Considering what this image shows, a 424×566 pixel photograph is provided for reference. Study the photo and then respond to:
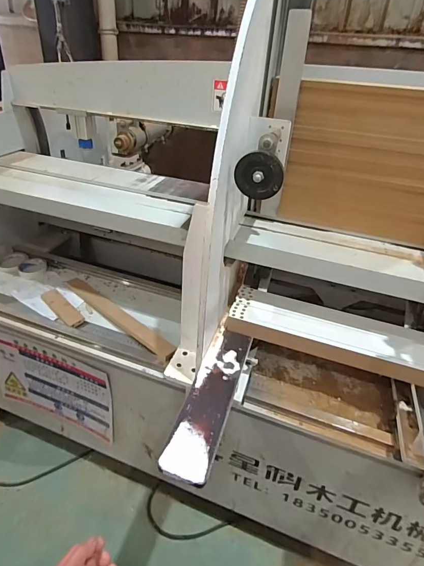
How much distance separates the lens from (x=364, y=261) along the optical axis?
690 mm

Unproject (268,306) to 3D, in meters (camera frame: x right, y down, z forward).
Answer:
(0.122, 0.042, 0.786)

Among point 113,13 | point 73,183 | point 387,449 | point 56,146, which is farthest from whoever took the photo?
point 113,13

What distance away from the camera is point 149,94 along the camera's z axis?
2.804 feet

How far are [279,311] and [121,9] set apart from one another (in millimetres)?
2308

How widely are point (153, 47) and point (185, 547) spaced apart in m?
2.465

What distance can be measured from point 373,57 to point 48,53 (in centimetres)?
190.2

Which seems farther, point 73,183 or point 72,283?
point 72,283

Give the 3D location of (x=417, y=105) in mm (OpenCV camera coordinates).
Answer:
(360, -315, 592)

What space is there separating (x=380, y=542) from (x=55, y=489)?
0.874 meters

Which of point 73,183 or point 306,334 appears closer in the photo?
point 306,334

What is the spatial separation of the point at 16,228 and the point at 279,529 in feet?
3.761

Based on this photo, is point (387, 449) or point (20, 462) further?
point (20, 462)

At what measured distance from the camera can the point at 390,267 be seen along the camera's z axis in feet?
2.219

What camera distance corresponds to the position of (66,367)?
37.16 inches

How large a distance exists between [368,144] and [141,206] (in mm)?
505

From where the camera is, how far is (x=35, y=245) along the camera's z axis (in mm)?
1177

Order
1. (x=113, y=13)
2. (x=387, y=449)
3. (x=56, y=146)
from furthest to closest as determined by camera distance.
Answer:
(x=113, y=13) > (x=56, y=146) > (x=387, y=449)

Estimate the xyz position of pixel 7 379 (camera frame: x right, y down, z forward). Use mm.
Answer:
(-605, 272, 1075)

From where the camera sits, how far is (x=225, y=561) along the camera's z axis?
3.420 feet

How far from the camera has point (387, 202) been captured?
2.342ft

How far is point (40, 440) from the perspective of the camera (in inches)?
49.72

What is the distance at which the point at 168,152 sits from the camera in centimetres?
230.6
